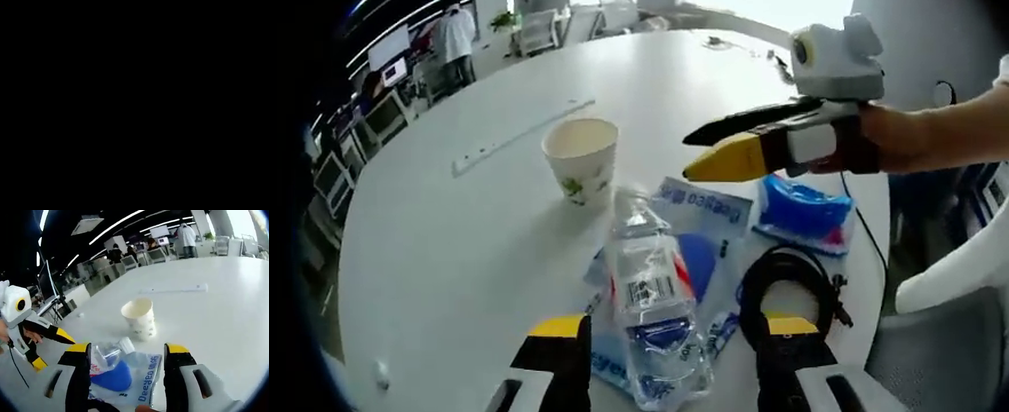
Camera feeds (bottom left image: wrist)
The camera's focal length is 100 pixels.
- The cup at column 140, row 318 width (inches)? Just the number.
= 2.2
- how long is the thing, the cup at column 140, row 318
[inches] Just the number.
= 3.9
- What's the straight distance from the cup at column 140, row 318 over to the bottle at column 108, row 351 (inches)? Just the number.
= 3.2
